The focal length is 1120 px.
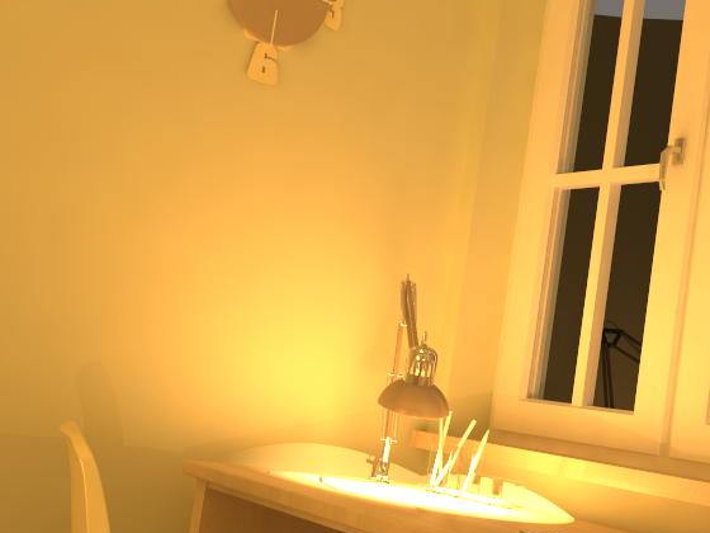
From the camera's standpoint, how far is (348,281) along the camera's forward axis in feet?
8.55

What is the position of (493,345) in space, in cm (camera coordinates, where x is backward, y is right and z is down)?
(-280, 34, 20)

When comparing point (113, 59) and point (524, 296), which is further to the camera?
point (524, 296)

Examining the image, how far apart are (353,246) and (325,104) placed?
33 centimetres

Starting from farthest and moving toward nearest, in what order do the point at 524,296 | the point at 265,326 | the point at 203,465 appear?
the point at 524,296, the point at 265,326, the point at 203,465

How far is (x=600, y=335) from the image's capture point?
2568mm

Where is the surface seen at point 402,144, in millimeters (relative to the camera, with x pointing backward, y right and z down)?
(-2705, 112, -292)

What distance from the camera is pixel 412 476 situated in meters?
2.71

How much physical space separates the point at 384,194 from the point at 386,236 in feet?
0.32

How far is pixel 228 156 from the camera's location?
243 cm

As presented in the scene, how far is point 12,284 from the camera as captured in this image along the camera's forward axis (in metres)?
2.14

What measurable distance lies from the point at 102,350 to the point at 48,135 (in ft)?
1.45

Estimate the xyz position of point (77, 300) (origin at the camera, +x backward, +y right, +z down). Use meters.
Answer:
(-2.22, -0.55, 0.07)

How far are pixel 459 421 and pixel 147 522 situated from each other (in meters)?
0.82

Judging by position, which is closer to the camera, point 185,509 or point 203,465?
point 203,465

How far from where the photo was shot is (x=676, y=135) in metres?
2.47

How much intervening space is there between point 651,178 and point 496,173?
16.3 inches

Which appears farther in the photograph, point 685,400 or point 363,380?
point 363,380

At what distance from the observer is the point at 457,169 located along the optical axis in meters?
2.80

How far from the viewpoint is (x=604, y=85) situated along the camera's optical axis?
2.71 metres

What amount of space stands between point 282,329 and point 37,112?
72cm

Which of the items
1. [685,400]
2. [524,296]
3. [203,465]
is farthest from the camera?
[524,296]

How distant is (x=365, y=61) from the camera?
264 centimetres
